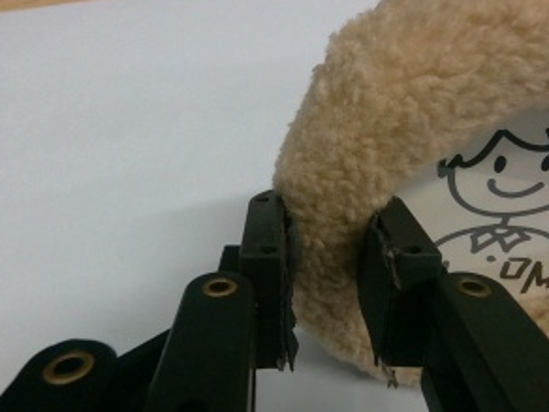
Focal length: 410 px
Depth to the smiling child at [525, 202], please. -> 11.7 centimetres
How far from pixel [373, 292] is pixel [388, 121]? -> 3.7 centimetres
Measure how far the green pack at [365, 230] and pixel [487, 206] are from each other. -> I don't see any green pack in this image.
